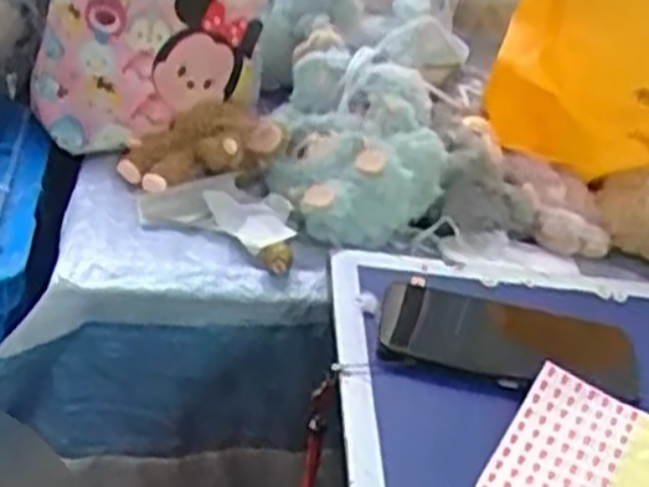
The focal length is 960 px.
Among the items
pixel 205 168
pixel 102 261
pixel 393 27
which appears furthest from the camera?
pixel 393 27

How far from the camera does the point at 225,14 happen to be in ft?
2.481

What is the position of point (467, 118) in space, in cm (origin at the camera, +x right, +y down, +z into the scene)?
(12.0, -10.5, 81.5)

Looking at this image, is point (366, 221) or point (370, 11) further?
point (370, 11)

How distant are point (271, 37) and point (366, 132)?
0.687 feet

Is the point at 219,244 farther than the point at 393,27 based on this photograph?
No

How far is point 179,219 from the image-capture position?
714mm

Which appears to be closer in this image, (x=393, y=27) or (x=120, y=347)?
(x=120, y=347)

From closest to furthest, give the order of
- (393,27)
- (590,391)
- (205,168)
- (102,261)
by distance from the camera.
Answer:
(590,391) → (102,261) → (205,168) → (393,27)

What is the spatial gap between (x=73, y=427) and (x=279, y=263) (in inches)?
7.89

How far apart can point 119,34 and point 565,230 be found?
386 mm

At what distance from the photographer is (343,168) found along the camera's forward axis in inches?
29.17

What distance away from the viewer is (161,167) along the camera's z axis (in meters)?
0.742

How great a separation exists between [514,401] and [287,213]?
249 millimetres

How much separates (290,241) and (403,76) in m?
0.184

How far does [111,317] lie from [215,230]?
0.342 ft

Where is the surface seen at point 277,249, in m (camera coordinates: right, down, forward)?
(-0.034, 0.004, 0.693)

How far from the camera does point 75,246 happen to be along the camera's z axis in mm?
686

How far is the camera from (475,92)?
0.860m

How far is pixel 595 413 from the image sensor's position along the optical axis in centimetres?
56.7

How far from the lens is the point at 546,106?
792mm

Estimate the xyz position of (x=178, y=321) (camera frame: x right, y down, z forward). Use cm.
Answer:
(-10.3, 5.5, 66.8)

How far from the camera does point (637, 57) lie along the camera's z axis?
0.684 metres
